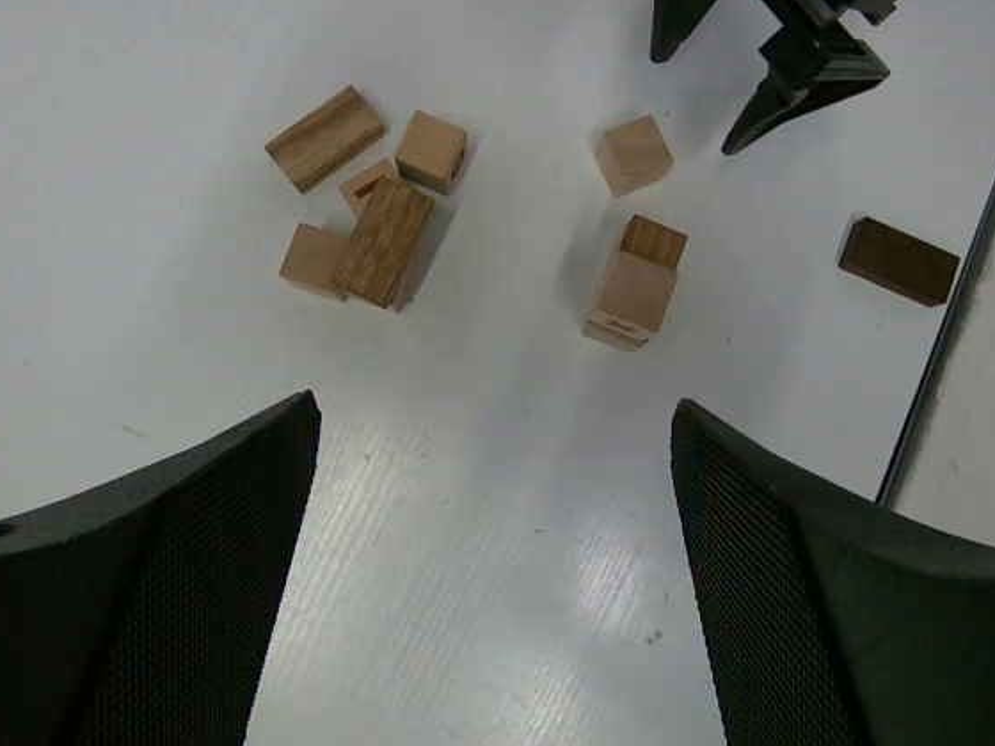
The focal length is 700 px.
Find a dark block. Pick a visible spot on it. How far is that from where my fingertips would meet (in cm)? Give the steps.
Where the fingertips would meet: pixel (490, 410), depth ~ 14.9 cm
Dark block: pixel (899, 261), depth ~ 38.7 cm
Forward = object depth - fingertip depth = 38.7 - 14.9 = 23.8 cm
Right of the fingertips ~ 22.0 cm
Down from the fingertips ~ -5.5 cm
Distance = sqrt(forward**2 + right**2 + down**2) = sqrt(23.8**2 + 22.0**2 + (-5.5)**2) = 32.9 cm
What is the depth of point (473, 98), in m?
0.40
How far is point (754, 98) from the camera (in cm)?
30.4
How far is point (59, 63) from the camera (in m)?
0.39
